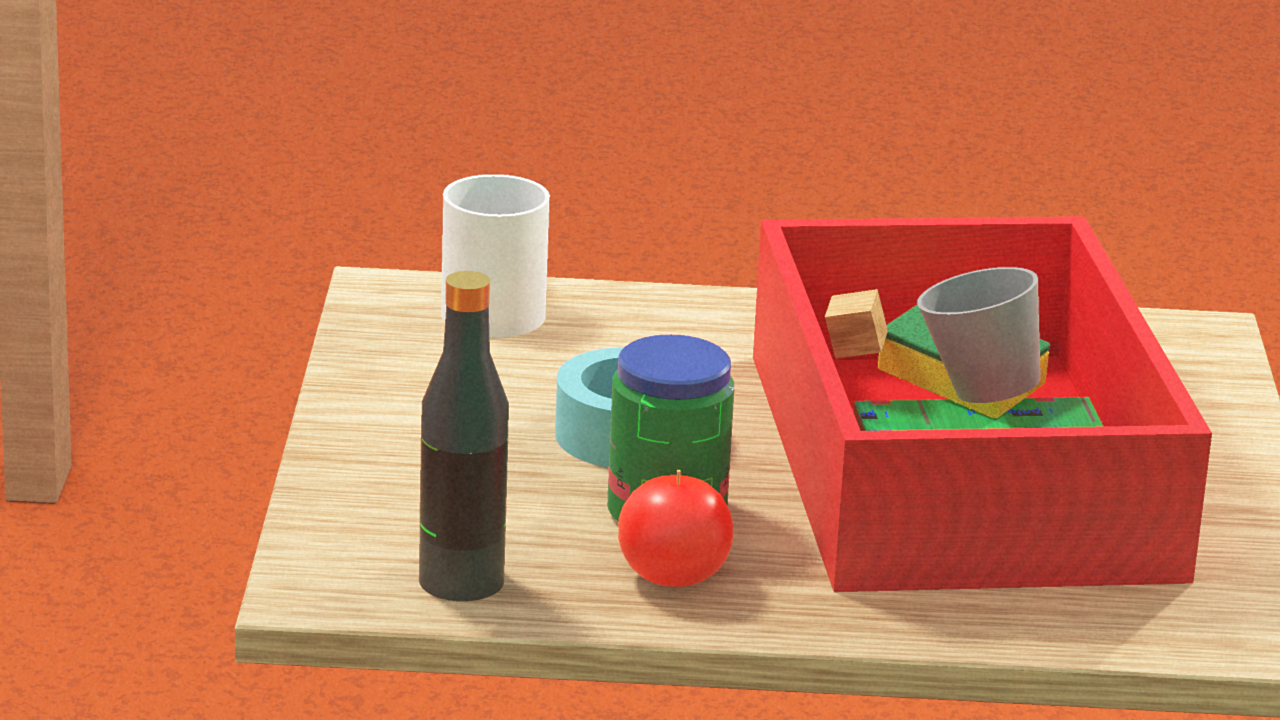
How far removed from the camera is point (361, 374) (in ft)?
8.944

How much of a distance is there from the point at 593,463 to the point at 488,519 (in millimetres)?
227

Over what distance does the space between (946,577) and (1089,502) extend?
0.113 m

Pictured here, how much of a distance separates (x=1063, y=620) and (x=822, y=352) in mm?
265

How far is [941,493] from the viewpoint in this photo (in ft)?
7.937

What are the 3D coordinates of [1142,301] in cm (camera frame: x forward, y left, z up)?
(465.4, -67.2, 7.8)

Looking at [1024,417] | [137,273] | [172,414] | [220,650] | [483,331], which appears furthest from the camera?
[137,273]

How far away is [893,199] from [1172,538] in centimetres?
250.3

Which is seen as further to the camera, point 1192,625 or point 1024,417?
point 1024,417

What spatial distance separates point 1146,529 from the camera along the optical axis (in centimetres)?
245.2

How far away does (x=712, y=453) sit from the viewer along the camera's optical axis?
8.139 feet

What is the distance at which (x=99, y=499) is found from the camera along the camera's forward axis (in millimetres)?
4032

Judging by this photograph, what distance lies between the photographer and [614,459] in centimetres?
250.0

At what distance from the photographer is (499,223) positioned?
2754 mm

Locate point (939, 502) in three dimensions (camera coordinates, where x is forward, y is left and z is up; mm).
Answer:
(2422, -208, -99)

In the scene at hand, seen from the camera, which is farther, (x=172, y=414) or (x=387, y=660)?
(x=172, y=414)

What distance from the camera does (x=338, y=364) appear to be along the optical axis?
8.991 feet
